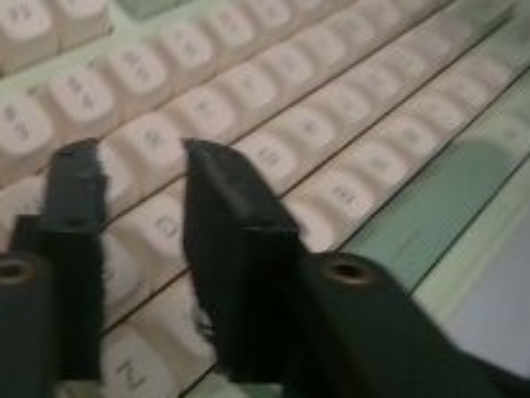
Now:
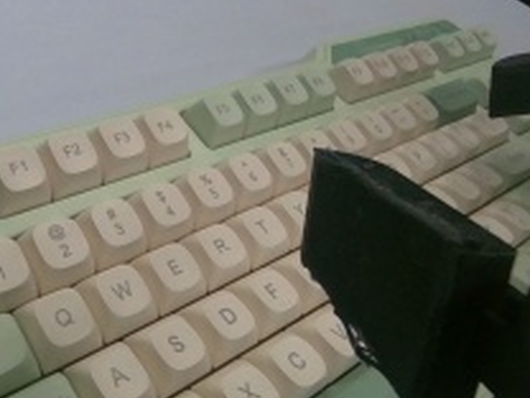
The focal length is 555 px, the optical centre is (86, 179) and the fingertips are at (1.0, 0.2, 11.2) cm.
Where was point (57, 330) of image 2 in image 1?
out of view
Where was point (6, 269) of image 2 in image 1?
out of view
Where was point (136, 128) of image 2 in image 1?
[38, 1]
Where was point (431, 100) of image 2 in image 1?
out of view
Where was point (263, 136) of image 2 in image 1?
[202, 0]
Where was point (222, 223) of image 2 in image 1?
[155, 111]
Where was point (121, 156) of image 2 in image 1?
[20, 38]
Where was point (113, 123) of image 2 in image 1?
out of view
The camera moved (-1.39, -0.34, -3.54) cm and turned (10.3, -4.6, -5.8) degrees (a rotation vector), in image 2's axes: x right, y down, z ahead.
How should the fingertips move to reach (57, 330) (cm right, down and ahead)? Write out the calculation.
Match in image 1: out of view, so can't triangulate
Depth by eye ~ 13.7 cm
Right of the camera = (x - centre x) * depth / focal length = (57 - 86) * 13.7 / 555 = -0.7 cm
Down from the camera = (y - centre y) * depth / focal length = (330 - 179) * 13.7 / 555 = 3.7 cm
Offset = (right, down, depth) - fingertips = (-0.7, 3.7, 13.7) - (1.0, 0.2, 11.2) = (-1.7, 3.5, 2.5) cm
Between the fingers? no
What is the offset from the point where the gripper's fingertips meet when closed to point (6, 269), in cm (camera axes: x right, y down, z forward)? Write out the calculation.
Match in image 1: out of view, so can't triangulate
Depth by eye ~ 14.2 cm
Right of the camera = (x - centre x) * depth / focal length = (6 - 86) * 14.2 / 555 = -2.0 cm
Down from the camera = (y - centre y) * depth / focal length = (269 - 179) * 14.2 / 555 = 2.3 cm
Offset = (right, down, depth) - fingertips = (-2.0, 2.3, 14.2) - (1.0, 0.2, 11.2) = (-3.0, 2.1, 3.0) cm
Between the fingers? no
